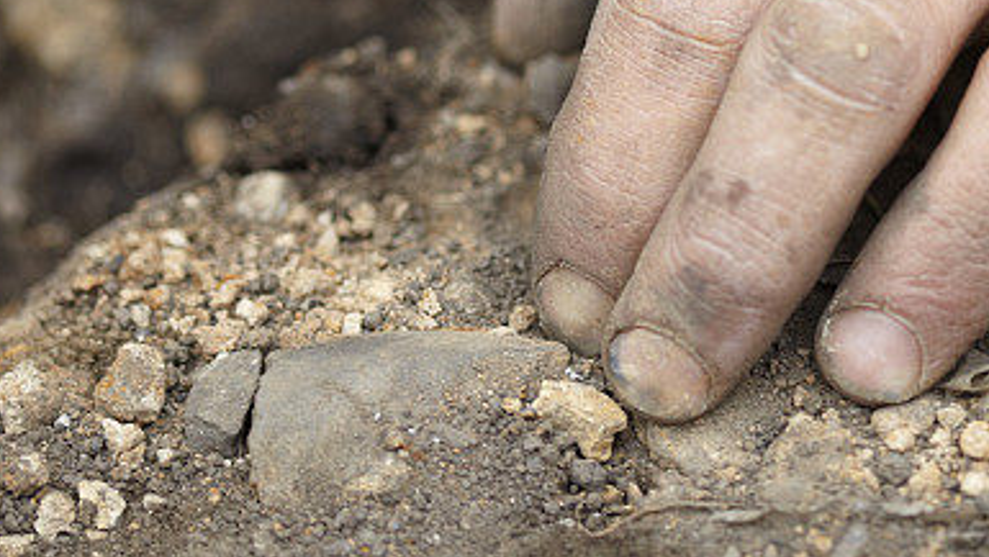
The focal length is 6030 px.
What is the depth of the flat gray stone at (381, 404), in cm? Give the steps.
Edges: (248, 440), (563, 371)
Real span ≈ 3.9 cm
Span in pixels = √((563 - 248)² + (440 - 371)²) = 322 px
Distance = focal length · real span / span in pixels = 6030 · 3.9 / 322 = 73.0 cm
